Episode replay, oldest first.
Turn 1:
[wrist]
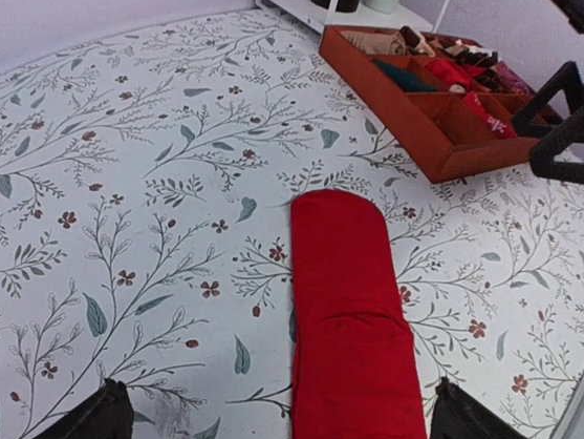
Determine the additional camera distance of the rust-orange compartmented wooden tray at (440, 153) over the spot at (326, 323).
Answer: 9.7 centimetres farther.
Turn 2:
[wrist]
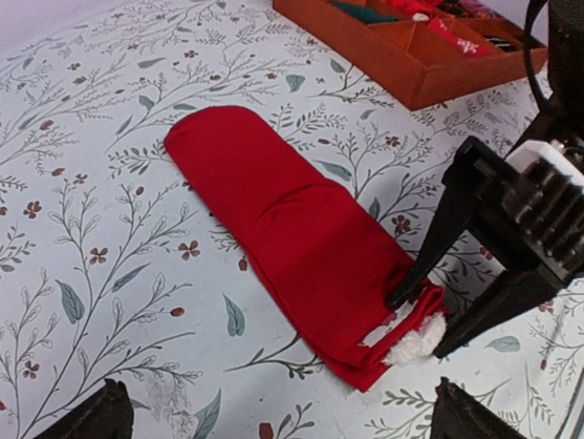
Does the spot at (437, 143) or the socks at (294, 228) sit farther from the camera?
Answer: The spot at (437, 143), it's more distant.
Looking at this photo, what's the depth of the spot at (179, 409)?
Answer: Approximately 16.4 centimetres.
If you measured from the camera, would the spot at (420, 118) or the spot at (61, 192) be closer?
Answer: The nearer one is the spot at (61, 192).
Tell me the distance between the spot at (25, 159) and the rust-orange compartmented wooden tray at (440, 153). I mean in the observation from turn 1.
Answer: Approximately 41.4 centimetres.
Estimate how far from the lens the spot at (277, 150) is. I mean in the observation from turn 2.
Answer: About 26.4 centimetres.
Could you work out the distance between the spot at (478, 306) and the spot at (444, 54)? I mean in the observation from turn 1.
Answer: My estimate is 39.4 centimetres.
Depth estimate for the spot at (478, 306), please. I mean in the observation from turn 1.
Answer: Roughly 27.3 centimetres from the viewpoint.
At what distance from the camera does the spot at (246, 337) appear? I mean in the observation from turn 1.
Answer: The depth is 22.7 centimetres.
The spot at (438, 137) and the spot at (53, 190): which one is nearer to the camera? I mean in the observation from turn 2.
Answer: The spot at (53, 190) is the nearer one.
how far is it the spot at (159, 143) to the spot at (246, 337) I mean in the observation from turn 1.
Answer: It comes to 20.4 centimetres.
